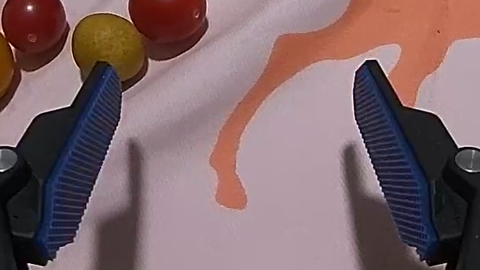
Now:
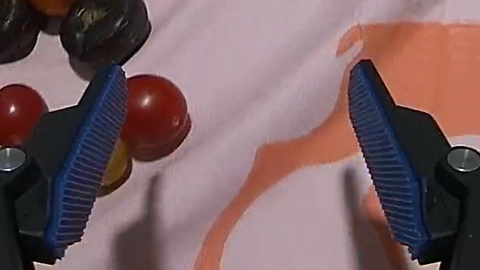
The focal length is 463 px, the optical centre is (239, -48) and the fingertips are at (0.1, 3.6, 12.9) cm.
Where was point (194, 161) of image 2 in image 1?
[213, 52]
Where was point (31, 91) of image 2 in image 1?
out of view
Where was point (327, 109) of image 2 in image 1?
[343, 6]
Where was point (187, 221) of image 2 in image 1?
[205, 109]
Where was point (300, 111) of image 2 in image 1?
[318, 5]
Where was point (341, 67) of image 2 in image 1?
out of view
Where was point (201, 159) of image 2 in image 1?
[220, 49]
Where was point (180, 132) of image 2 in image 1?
[199, 26]
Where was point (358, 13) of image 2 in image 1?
out of view
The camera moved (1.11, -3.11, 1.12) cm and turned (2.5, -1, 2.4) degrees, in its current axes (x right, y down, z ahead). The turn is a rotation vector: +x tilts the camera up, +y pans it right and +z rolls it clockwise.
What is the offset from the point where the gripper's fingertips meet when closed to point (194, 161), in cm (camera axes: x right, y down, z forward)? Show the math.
Same point in image 1: (213, 52)
Lens distortion: too large to triangulate
Depth by eye: about 15.3 cm
Right of the camera: about -1.6 cm
Down from the camera: about 7.5 cm
From the fingertips = (right, down, depth) - fingertips = (-1.6, 7.5, 15.3) - (0.1, 3.6, 12.9) = (-1.7, 3.9, 2.4) cm
Between the fingers? no
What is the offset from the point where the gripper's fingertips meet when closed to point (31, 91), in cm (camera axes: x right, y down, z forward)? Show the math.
Same point in image 1: out of view, so can't triangulate
Depth by eye: about 17.8 cm
Right of the camera: about -9.0 cm
Down from the camera: about 6.0 cm
From the fingertips = (right, down, depth) - fingertips = (-9.0, 6.0, 17.8) - (0.1, 3.6, 12.9) = (-9.1, 2.4, 4.9) cm
Between the fingers? no
